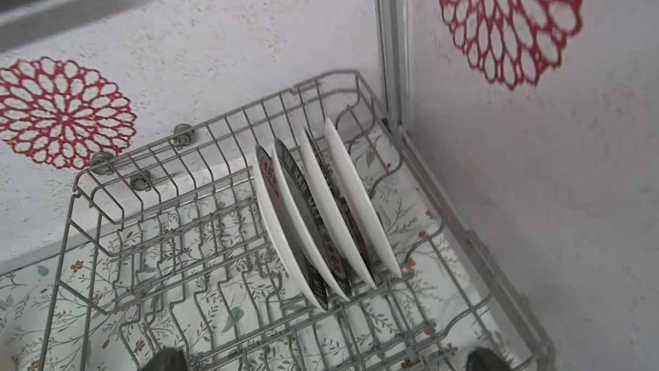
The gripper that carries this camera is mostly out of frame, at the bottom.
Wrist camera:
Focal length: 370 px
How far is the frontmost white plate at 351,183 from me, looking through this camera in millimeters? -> about 326 millimeters
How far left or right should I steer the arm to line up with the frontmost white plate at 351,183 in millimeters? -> right by 25 millimeters
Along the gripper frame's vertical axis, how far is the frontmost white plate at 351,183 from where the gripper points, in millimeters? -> down by 77 millimeters
